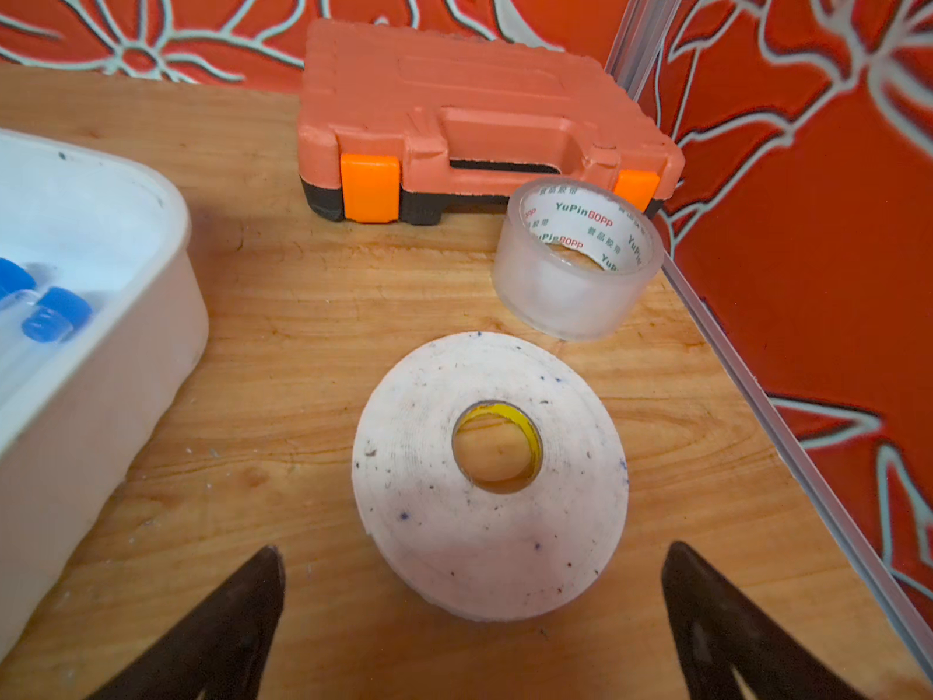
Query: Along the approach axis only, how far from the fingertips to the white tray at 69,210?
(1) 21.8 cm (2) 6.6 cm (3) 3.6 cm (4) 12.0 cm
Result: (4)
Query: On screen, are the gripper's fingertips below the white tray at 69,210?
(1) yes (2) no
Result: (1)
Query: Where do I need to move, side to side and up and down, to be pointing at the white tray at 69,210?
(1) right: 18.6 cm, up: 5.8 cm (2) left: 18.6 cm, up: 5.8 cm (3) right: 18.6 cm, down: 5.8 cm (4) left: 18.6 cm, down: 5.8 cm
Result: (2)
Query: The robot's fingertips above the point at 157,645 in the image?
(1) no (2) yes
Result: (2)
